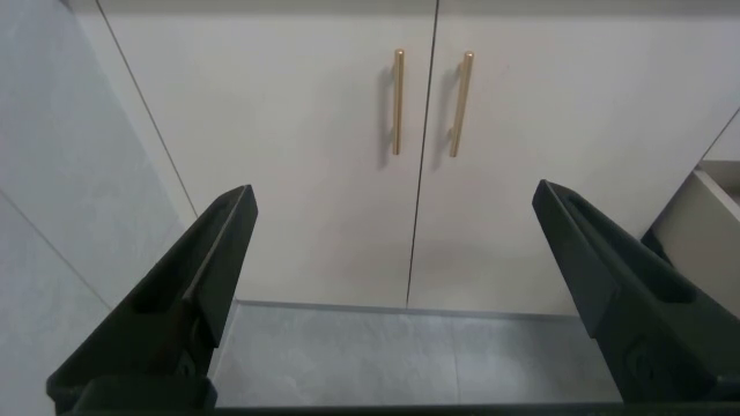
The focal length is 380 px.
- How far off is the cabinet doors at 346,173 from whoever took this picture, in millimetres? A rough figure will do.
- The cabinet doors at 346,173 sits about 630 millimetres away.
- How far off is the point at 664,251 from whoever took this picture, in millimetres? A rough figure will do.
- Depth: 660 millimetres.
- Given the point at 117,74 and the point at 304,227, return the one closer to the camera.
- The point at 117,74 is nearer the lens.
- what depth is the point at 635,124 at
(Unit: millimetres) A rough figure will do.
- It's 538 millimetres away.
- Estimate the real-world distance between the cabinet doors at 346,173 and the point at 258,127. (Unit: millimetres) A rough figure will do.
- Approximately 157 millimetres.
